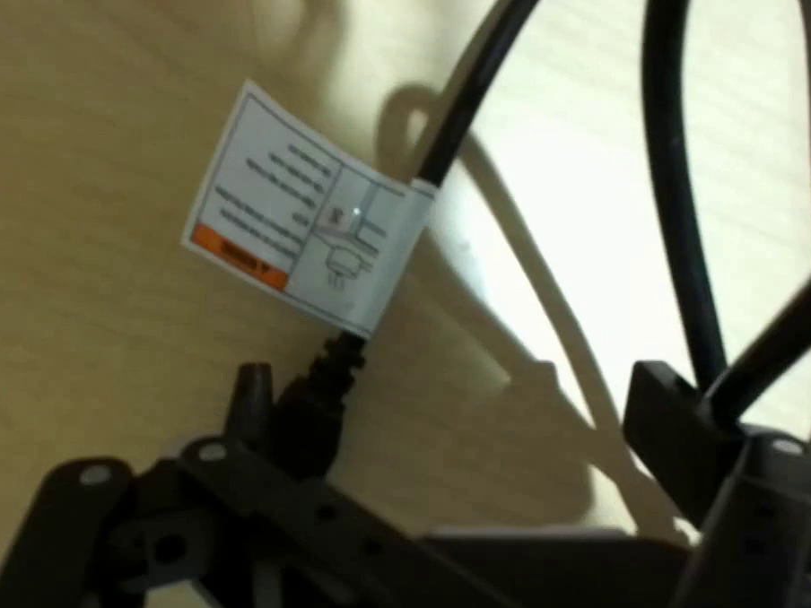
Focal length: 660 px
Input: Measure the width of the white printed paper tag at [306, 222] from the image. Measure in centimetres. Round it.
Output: 6
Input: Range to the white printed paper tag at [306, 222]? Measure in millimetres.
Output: 187
